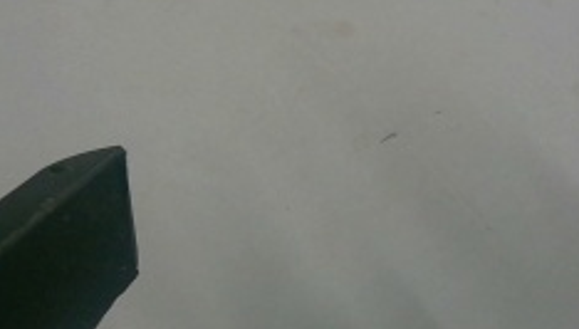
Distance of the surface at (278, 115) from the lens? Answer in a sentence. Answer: That's 7.2 inches.
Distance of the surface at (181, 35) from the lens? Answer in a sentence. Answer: That's 8.1 inches.
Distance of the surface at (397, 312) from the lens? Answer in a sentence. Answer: That's 5.8 inches.
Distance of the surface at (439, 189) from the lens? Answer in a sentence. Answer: That's 6.4 inches.
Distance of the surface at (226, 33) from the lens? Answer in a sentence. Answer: That's 8.0 inches.
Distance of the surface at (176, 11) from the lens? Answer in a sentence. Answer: That's 8.4 inches.
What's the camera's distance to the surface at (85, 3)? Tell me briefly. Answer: Depth: 8.7 inches.
